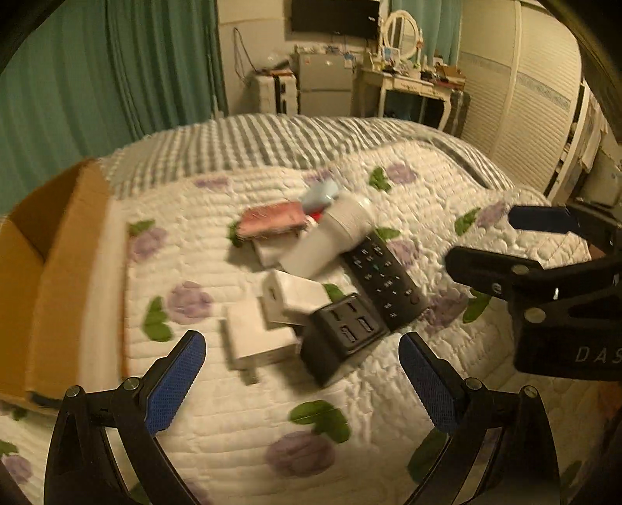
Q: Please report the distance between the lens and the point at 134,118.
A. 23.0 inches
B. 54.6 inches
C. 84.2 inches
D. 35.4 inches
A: B
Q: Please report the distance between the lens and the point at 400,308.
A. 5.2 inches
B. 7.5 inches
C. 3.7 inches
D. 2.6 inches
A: B
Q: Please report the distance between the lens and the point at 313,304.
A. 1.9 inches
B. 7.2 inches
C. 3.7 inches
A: B
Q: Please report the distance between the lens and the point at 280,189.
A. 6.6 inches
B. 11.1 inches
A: B
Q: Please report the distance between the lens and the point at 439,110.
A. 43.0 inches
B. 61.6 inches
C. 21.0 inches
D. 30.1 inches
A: B
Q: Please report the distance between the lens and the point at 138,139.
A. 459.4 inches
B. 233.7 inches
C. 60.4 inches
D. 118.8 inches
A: C
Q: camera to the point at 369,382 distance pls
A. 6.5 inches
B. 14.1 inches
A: A
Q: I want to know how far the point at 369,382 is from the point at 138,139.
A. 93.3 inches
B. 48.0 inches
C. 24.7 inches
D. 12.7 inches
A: A
